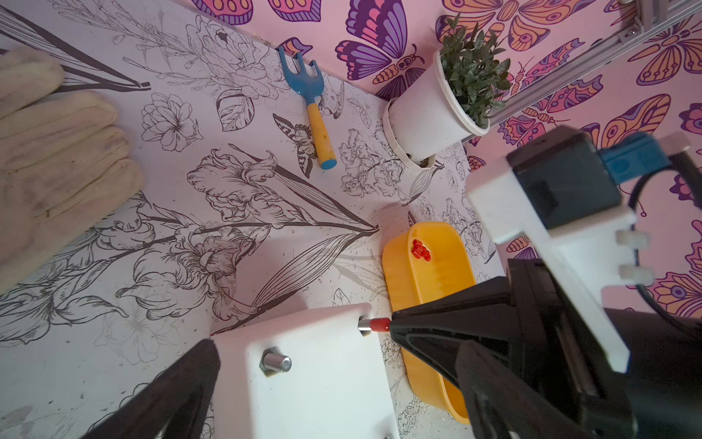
* **the bare screw at pixel column 276, row 361 forward separation from the jaw tips along the gripper's axis:** 29mm
* **measured fingertip distance to the cream glove at pixel column 56, row 152:** 263mm
* **the bare screw at pixel column 276, row 361 left or right of hand:** left
* **the bare screw at pixel column 276, row 361 offset above or below gripper aim (wrist camera):** 47mm down
